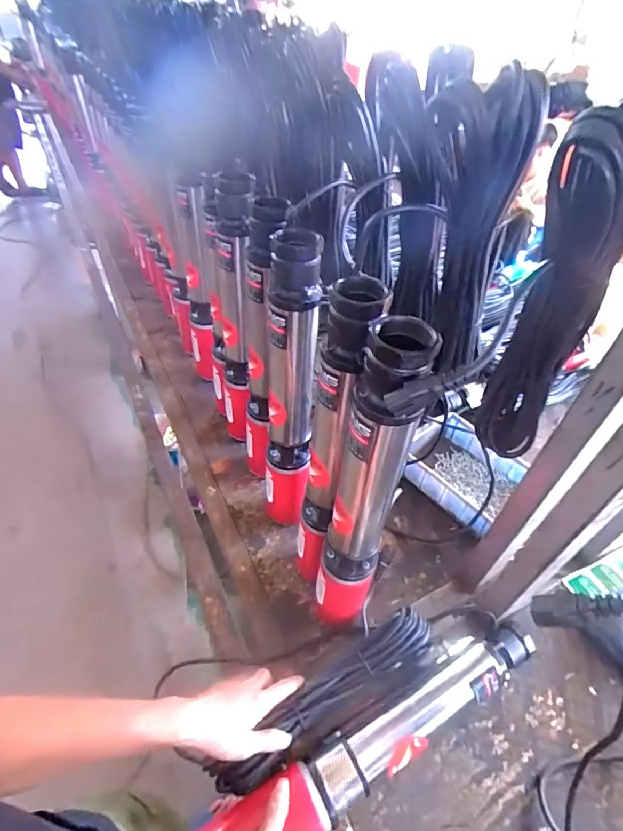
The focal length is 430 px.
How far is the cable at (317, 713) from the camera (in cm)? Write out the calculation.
Opposite edges: (218, 792), (429, 624)
Actual size ≈ 36.6 cm
Size in pixels = √((429 − 218)² + (792 − 624)²) = 270 px
Distance from the camera = focal length × actual size / size in pixels = 430 × 36.6 / 270 = 58.3 cm
